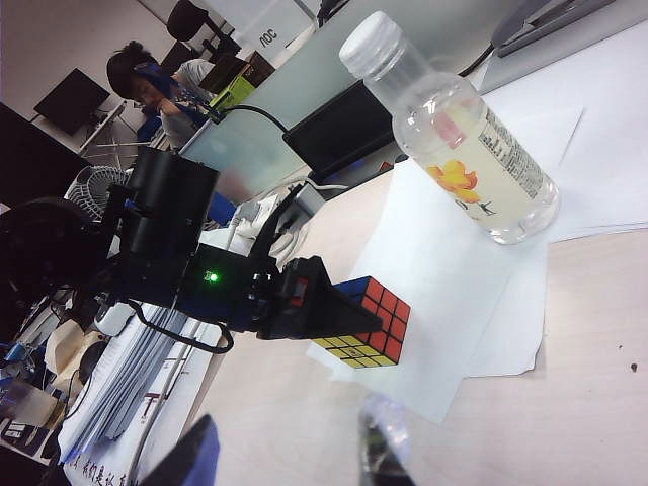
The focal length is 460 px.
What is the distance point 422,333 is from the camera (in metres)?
0.39

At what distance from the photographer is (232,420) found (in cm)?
54.3

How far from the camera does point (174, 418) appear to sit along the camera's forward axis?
0.64 m

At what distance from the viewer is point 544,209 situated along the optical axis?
0.35m

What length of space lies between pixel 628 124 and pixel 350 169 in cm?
45.7

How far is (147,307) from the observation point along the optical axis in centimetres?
81.3

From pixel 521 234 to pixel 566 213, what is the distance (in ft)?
0.12

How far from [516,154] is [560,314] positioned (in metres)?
0.12

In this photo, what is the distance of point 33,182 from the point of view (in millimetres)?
1425

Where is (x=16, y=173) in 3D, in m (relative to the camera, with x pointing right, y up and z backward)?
(-0.953, 0.207, -1.406)

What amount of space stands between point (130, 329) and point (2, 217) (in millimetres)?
571

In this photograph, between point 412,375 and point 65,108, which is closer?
point 412,375

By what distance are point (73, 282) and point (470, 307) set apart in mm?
291

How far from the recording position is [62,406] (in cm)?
120.6

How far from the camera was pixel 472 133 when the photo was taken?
0.31 metres

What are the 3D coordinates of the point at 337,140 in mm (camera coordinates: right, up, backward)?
(13, 165, -750)

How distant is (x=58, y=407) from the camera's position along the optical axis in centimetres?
120.0

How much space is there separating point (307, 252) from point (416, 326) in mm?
282

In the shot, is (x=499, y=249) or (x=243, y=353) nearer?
(x=499, y=249)

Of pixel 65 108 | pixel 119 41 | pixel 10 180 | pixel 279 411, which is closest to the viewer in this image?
pixel 279 411

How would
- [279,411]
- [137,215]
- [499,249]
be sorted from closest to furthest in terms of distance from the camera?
[137,215]
[499,249]
[279,411]

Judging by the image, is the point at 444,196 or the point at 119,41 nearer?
the point at 444,196

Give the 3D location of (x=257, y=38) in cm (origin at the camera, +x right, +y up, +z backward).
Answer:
(-15.3, 43.1, -98.3)
